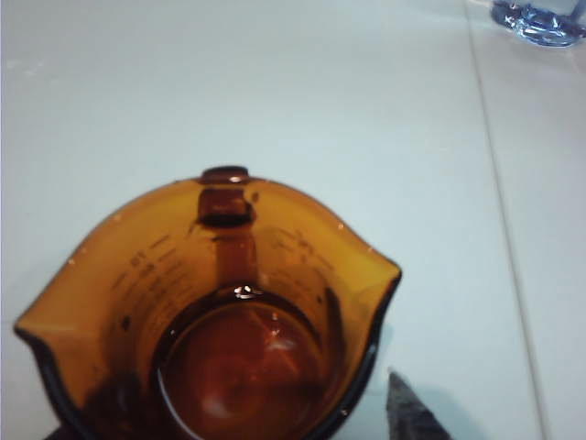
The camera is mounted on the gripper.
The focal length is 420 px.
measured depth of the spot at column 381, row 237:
15.9 cm
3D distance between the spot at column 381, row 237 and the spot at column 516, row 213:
5.9 cm
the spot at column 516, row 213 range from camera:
17.0 cm
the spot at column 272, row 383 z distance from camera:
11.3 cm
